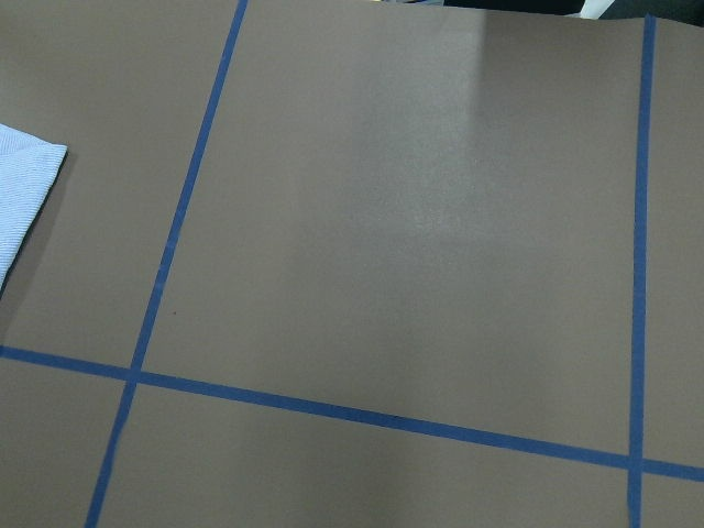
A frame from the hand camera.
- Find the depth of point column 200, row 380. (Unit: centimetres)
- 41.9 centimetres.
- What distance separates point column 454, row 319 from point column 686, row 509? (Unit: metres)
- 0.213 metres.
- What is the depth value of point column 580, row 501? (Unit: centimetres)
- 37.4 centimetres.
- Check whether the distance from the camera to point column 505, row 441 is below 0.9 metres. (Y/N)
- Y.
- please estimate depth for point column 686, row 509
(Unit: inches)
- 14.4 inches.
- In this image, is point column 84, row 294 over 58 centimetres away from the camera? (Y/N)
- N.
